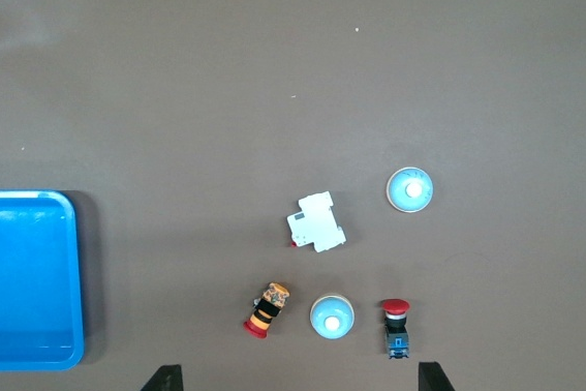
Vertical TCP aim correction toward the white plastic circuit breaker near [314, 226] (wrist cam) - Up
